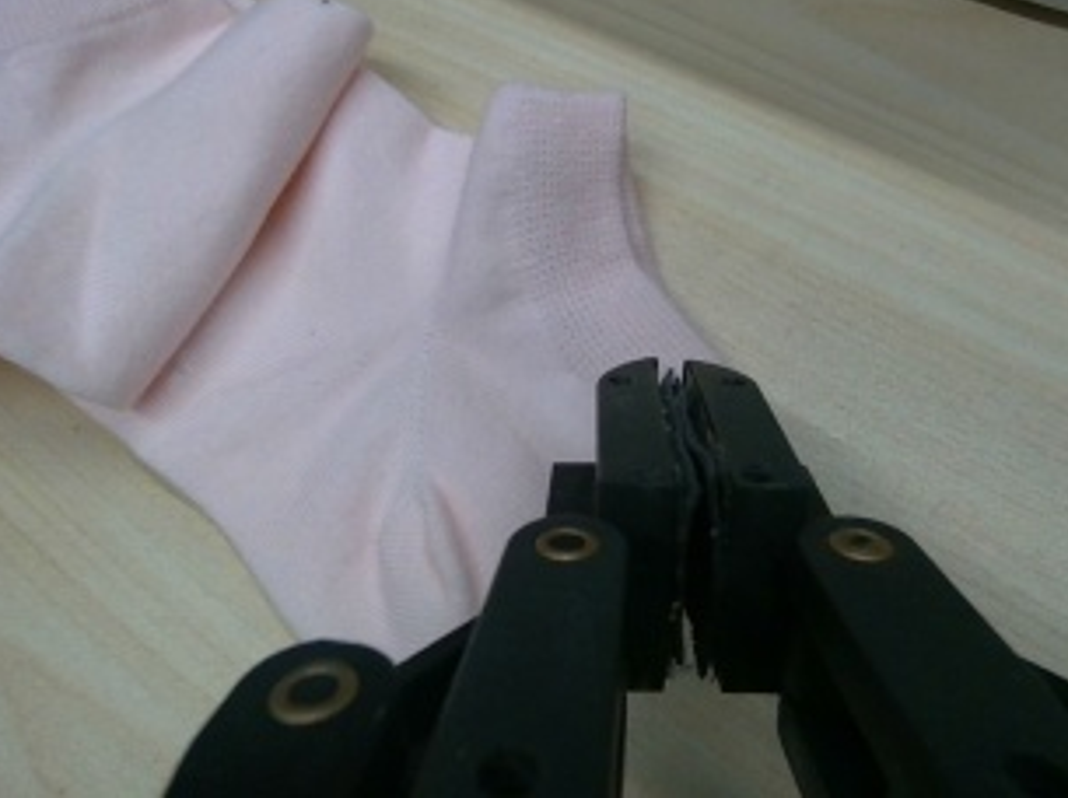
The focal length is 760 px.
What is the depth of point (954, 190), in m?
0.13
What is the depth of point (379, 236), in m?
0.14
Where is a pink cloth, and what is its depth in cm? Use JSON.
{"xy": [323, 288], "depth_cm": 13.4}
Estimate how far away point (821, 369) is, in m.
0.12
